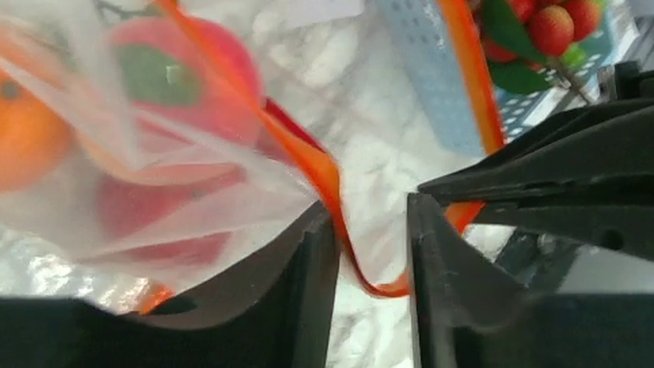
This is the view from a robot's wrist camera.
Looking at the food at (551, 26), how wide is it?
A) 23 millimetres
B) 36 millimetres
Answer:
B
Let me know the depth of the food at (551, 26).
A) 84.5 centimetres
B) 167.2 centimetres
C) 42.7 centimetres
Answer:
C
